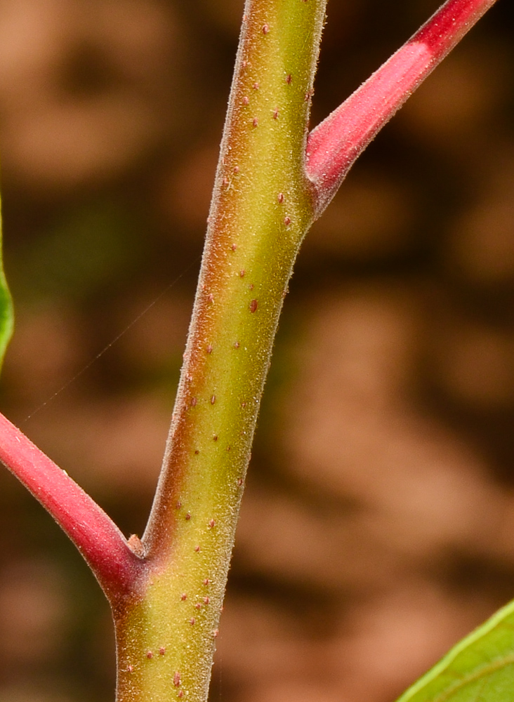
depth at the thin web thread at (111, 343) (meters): 0.119
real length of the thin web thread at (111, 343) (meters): 0.025
